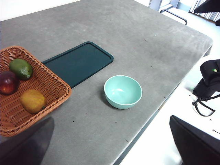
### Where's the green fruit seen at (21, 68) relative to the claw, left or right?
left

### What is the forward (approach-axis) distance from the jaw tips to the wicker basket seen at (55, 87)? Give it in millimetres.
329

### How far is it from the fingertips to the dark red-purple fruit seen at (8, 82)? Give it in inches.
16.7

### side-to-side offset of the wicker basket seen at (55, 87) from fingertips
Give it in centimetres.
left 17.3

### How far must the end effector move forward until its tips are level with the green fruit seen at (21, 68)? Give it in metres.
0.351

